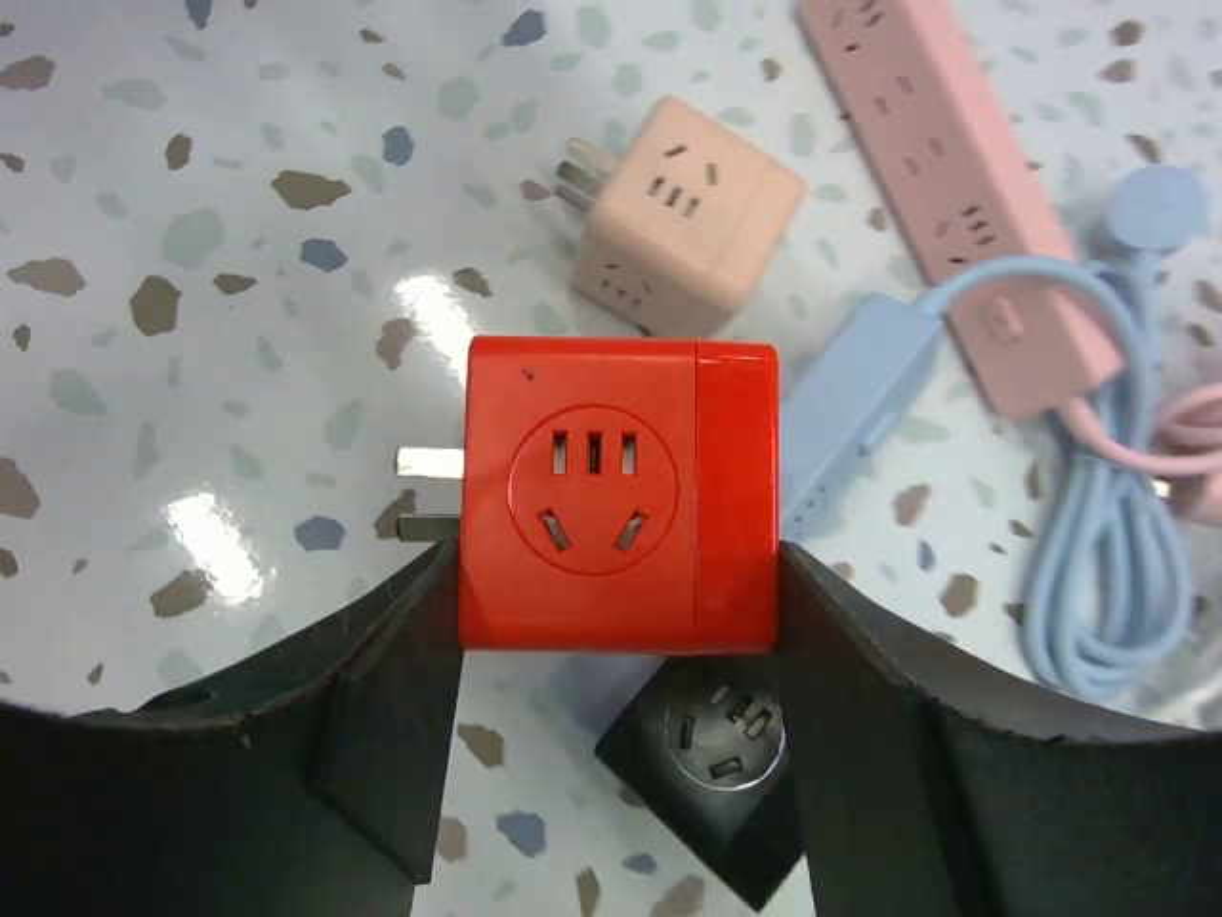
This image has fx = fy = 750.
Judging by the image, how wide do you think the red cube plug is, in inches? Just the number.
2.2
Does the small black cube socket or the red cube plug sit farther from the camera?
small black cube socket
